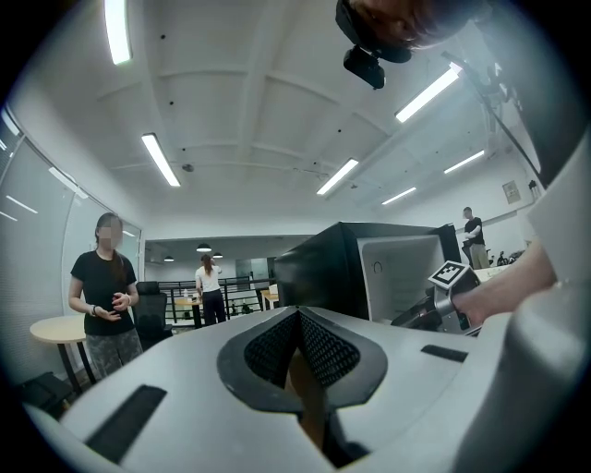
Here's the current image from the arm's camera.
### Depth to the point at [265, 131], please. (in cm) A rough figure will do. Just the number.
230

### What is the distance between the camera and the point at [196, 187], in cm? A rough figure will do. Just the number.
315

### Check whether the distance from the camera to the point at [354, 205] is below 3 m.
no

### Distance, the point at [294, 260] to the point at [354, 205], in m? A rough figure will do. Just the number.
5.34

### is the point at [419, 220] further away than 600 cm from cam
no

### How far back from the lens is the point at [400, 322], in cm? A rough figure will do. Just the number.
21

